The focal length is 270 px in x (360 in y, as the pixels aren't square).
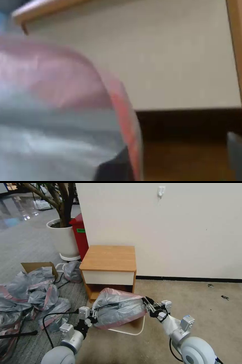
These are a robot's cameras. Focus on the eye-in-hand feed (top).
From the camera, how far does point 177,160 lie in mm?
683

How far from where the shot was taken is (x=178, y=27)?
0.377 meters

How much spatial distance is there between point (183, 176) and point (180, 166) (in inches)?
1.22

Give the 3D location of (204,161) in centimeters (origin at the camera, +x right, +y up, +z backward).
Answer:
(20.2, -12.9, -63.9)

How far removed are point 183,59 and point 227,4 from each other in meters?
0.092

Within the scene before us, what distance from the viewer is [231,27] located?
330 millimetres

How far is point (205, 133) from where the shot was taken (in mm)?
707

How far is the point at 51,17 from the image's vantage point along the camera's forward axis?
498 millimetres

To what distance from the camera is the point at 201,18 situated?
350mm

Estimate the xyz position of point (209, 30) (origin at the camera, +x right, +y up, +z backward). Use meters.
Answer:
(0.115, 0.058, -0.352)

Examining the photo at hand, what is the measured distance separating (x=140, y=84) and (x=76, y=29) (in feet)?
0.415

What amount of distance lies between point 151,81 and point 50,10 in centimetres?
18.3

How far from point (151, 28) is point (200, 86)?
9.6 cm

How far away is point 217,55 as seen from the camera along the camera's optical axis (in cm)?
36.1

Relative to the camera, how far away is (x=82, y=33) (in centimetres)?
48.2

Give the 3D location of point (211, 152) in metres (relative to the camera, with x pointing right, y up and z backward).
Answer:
(0.225, -0.114, -0.649)

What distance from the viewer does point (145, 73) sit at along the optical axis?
1.465 feet

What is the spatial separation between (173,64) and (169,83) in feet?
0.093
